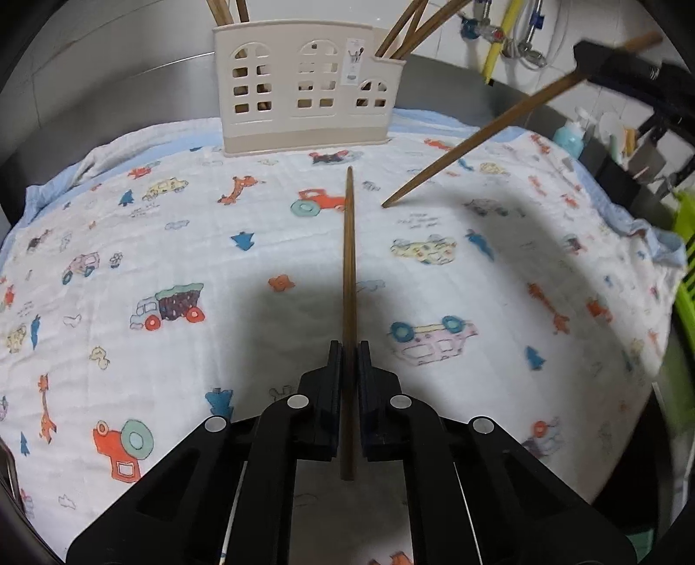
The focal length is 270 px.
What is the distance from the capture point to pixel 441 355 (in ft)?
0.45

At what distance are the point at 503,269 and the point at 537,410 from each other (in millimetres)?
109

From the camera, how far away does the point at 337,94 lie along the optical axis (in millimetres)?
219

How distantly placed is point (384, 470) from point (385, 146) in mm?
304

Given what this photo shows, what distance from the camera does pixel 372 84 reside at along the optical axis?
8.73 inches

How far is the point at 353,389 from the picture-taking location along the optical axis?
11.6cm

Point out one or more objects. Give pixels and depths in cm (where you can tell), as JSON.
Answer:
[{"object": "patterned cloth", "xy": [174, 244], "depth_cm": 16.0}, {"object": "green rack", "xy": [688, 280]}, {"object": "brown chopstick", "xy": [349, 261], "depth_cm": 16.7}, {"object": "cream utensil holder", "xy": [304, 100], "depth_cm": 21.6}]

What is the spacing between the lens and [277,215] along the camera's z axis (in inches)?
7.38

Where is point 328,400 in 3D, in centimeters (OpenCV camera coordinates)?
(-0.7, 3.9, 8.1)

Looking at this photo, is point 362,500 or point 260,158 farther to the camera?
point 260,158

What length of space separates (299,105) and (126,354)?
25.3 cm

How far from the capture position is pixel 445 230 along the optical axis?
0.656 ft

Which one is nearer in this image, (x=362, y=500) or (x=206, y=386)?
(x=362, y=500)

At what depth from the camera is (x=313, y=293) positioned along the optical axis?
0.496 ft

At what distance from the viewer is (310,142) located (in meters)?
0.26

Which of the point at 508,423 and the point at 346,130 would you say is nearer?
the point at 508,423

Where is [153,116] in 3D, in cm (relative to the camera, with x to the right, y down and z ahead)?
(-25.8, -21.5, 22.6)

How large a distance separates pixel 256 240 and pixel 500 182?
287 mm
